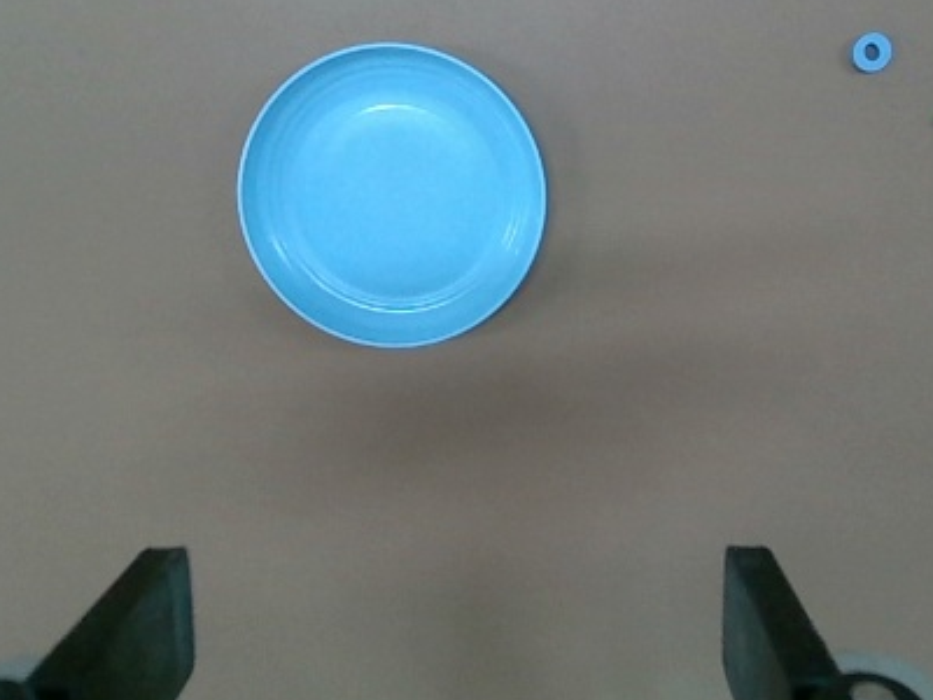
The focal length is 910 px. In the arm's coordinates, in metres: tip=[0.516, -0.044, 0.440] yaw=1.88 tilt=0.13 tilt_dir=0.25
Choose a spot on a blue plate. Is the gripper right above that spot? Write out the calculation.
Blue plate: pixel (393, 197)
Going straight down, the gripper lands at: (506, 177)
Gap right in the image: about -0.074 m
Gap up in the image: about -0.013 m
Image right, in the arm's axes = (cos(yaw), sin(yaw)) = (cos(1.88), sin(1.88)) = (-0.304, 0.953)
Image up, in the arm's axes = (-sin(yaw), cos(yaw)) = (-0.953, -0.304)
Move = gap right * image right + gap up * image up = -0.074 * (-0.304, 0.953) + (-0.013) * (-0.953, -0.304) = (0.035, -0.067) m
Target = tip + move = (0.516, -0.044) + (0.035, -0.067) = (0.551, -0.111) m
Distance to move = sqrt(0.035^2 + (-0.067)^2) = 0.076 m
Lined up (within 0.02 m)? 0.076 >= 0.02, so no
